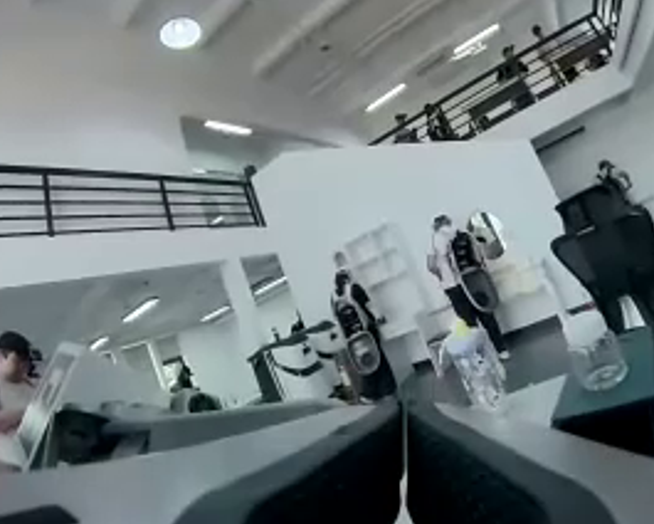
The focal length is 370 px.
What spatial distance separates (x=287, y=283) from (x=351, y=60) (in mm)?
5012

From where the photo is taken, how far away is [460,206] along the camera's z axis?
415.6cm

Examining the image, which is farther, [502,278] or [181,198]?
[181,198]

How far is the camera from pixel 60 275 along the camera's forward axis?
3692 millimetres

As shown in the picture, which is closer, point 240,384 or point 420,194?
point 420,194

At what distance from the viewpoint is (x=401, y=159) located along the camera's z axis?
4.558m

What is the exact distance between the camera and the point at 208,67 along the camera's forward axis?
635.0 centimetres

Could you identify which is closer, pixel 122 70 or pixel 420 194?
pixel 420 194

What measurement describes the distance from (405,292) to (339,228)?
4.246 ft

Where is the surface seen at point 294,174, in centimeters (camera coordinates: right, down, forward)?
(-50.0, -130.1, 551.6)

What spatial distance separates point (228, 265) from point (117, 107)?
2806 mm

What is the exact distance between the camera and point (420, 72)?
7801 millimetres

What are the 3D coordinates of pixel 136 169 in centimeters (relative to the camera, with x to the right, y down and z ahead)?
(-265.4, -121.6, 492.8)

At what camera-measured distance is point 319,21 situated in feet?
20.005

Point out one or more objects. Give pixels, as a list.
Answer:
- laptop [43, 426]

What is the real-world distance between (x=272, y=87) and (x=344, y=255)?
4540 mm

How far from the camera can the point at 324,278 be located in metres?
5.262

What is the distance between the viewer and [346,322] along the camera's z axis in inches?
160.04
